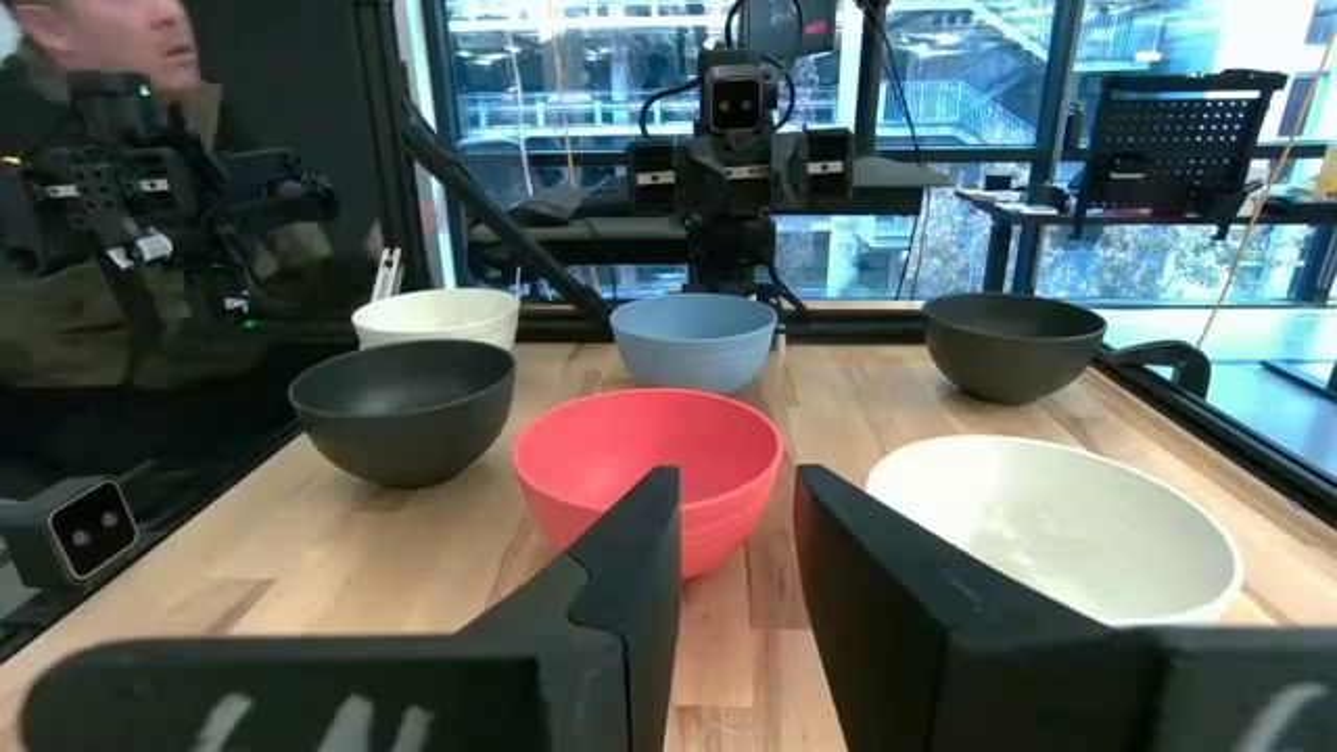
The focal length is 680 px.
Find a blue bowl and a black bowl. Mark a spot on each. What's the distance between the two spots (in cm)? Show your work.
Blue bowl: pixel (702, 362), depth ≈ 56.8 cm
Black bowl: pixel (402, 448), depth ≈ 42.8 cm
Difference across the image ≈ 20.2 cm
Depth difference = 56.8 - 42.8 = 14.0 cm
Total distance = sqrt(difference across the image^2 + depth difference^2) = sqrt(20.2^2 + 14.0^2) = 24.6 cm
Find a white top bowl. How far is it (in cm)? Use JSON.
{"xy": [1074, 523], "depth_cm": 36.0}
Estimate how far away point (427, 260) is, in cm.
76.9
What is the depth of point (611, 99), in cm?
337.0
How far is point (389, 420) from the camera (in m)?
0.41
